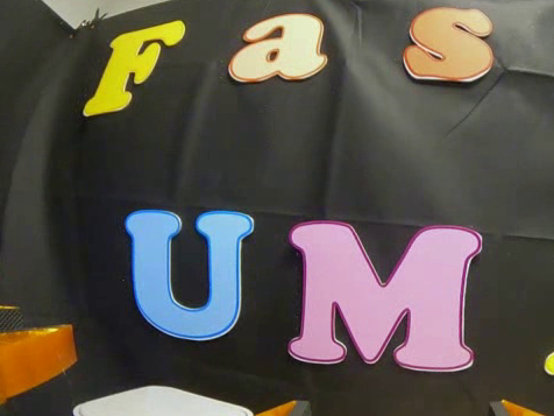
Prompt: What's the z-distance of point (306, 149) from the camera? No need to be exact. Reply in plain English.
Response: The distance between the lens and point (306, 149) is 72 cm.

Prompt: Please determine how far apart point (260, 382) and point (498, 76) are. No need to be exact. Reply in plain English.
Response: Taking depth into account, point (260, 382) and point (498, 76) are 88 cm apart.

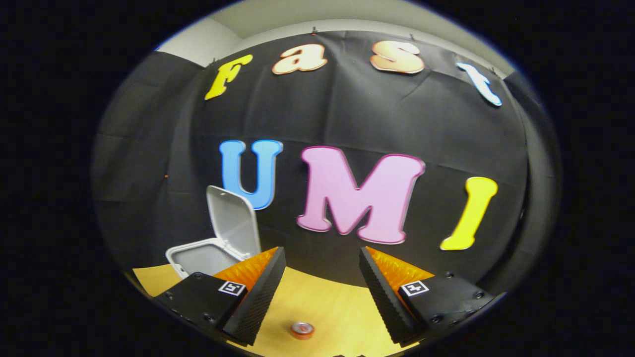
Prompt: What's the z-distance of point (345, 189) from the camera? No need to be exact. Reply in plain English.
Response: The distance between the lens and point (345, 189) is 45 cm.

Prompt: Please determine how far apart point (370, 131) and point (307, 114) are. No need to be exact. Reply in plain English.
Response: Taking depth into account, point (370, 131) and point (307, 114) are 21 cm apart.

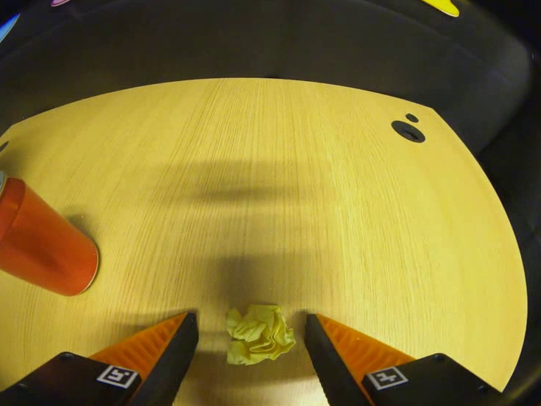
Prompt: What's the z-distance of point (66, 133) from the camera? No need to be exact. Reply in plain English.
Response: The distance between the lens and point (66, 133) is 27 cm.

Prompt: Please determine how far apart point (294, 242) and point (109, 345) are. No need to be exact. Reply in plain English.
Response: Taking depth into account, point (294, 242) and point (109, 345) are 18 cm apart.

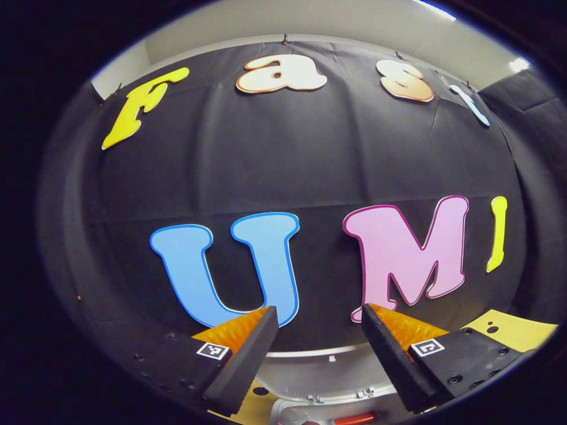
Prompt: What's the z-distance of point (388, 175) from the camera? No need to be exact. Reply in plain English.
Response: The distance between the lens and point (388, 175) is 34 cm.

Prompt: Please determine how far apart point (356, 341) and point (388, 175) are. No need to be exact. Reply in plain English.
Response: Taking depth into account, point (356, 341) and point (388, 175) are 46 cm apart.

